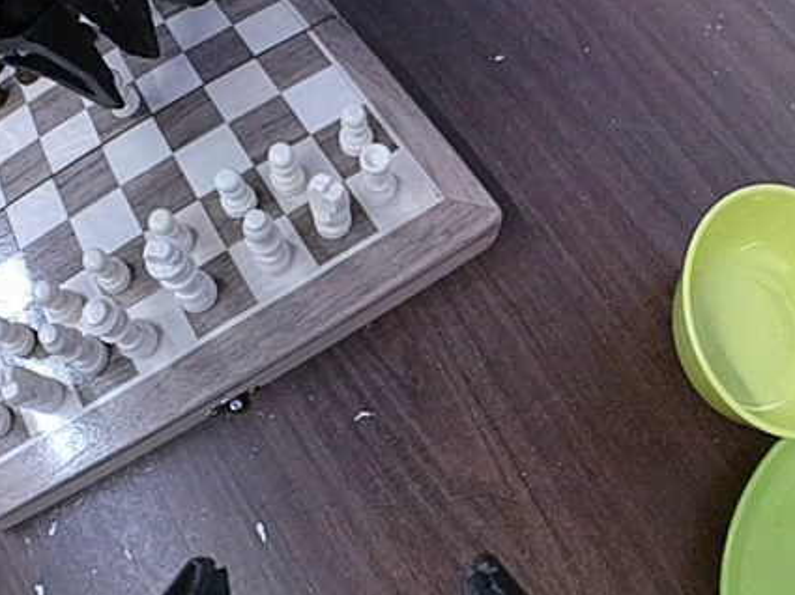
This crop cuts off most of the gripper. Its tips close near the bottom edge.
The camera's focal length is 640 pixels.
Identify the one nearer the gripper fingertips: the board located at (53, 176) or the white pawn located at (137, 339). -> the white pawn
For alignment with the green bowl located at (780, 298), is a rightward move of the end effector required? -> yes
Estimate the camera's range to the green bowl located at (780, 298). -> 25.8 centimeters
